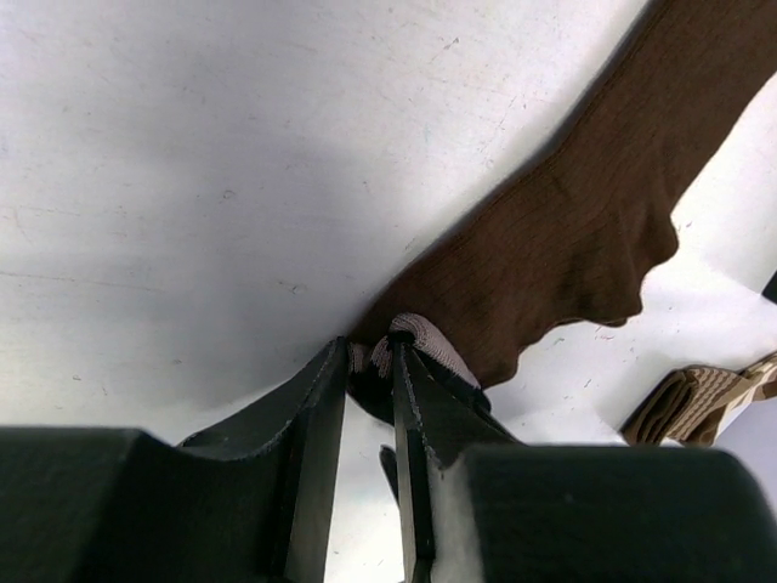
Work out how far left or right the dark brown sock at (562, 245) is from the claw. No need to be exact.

Relative to the jaws, the side-to-side position of the dark brown sock at (562, 245) is 7 cm to the right.

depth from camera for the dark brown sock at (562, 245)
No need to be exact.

The image puts the dark brown sock at (562, 245) at a depth of 17 cm.

